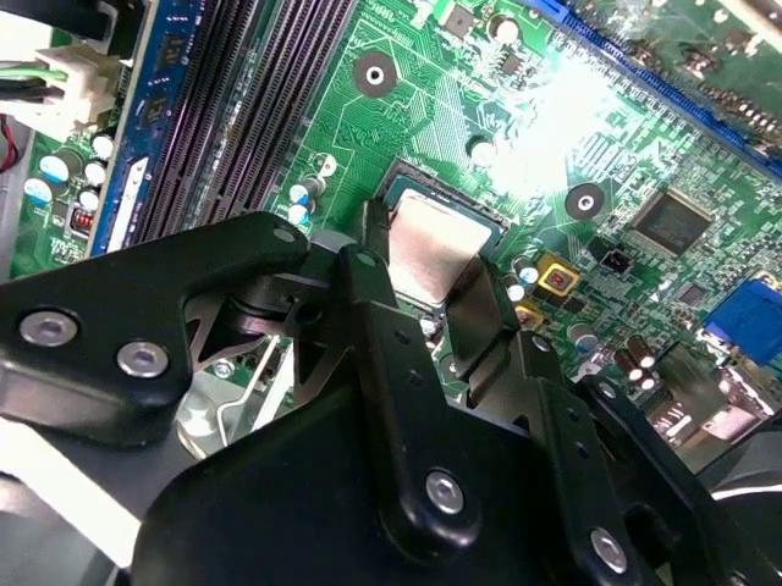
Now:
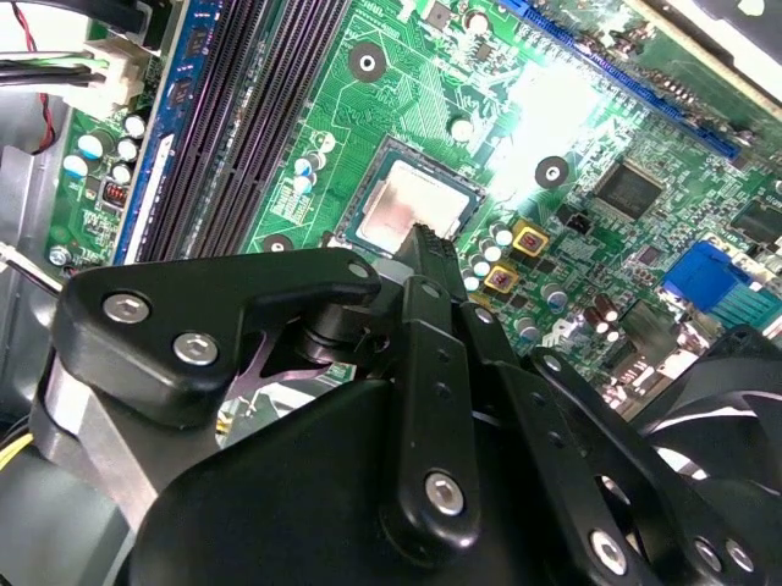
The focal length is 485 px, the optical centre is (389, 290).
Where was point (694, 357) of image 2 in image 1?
[749, 417]
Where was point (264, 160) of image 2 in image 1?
[255, 185]
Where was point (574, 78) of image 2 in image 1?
[615, 95]
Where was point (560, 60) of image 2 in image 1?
[599, 74]
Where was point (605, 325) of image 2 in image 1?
[639, 371]
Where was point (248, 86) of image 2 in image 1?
[236, 100]
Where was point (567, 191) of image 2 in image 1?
[601, 222]
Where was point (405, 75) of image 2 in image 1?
[418, 89]
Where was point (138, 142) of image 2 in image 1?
[105, 166]
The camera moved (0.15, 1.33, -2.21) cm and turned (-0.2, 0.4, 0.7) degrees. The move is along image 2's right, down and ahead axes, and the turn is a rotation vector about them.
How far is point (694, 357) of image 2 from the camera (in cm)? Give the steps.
In image 1: (749, 417)
Lens distortion: small
With the camera's turn undone = (749, 417) rotated by (0.2, -0.4, -0.7) degrees = (745, 410)
Shift in y = 410 − 357 = 53 px
Pixels from centre = 410 − 290 = 120 px
Depth = (focal length × move down − pixels from centre × move ahead) ÷ shift = (485 × 1.33 − 120 × (-2.21)) ÷ 53 = (645.05 − (-265.2)) ÷ 53 = 910.25 ÷ 53 = 17.2 cm
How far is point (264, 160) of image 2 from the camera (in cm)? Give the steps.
In image 1: (255, 185)
Lens distortion: small
With the camera's turn undone = (255, 185) rotated by (0.2, -0.4, -0.7) degrees = (250, 185)
Shift in y = 185 − 160 = 25 px
Pixels from centre = 185 − 290 = -105 px
Depth = (focal length × move down − pixels from centre × move ahead) ÷ shift = (485 × 1.33 − (-105) × (-2.21)) ÷ 25 = (645.05 − 232.05) ÷ 25 = 413 ÷ 25 = 16.5 cm
